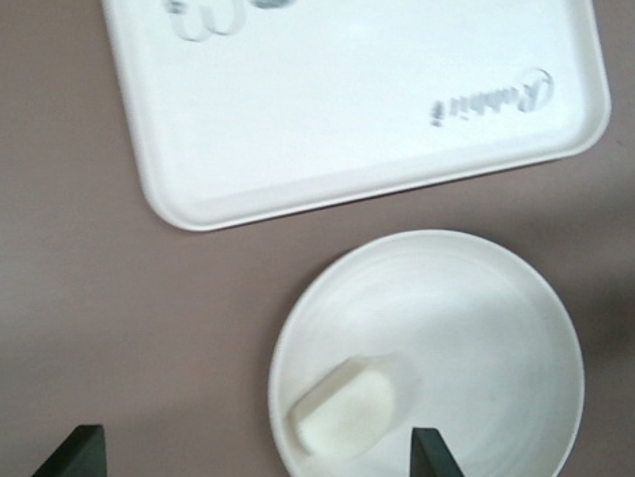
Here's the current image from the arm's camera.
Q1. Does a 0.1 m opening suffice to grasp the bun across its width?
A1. Yes.

